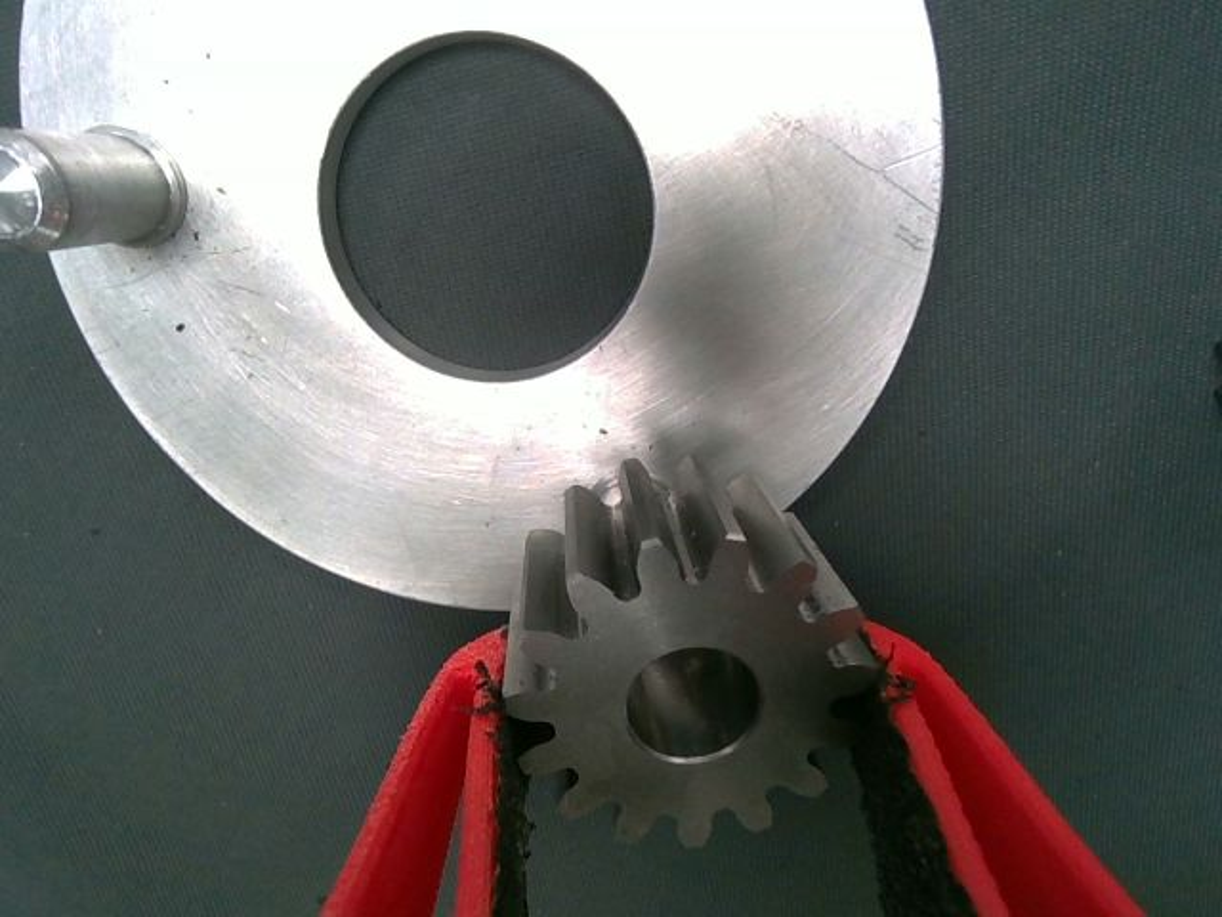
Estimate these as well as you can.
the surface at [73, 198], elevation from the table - 3 cm
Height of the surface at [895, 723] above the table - 6 cm
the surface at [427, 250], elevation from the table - 0 cm
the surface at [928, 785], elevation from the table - 7 cm
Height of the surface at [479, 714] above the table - 6 cm
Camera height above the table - 12 cm
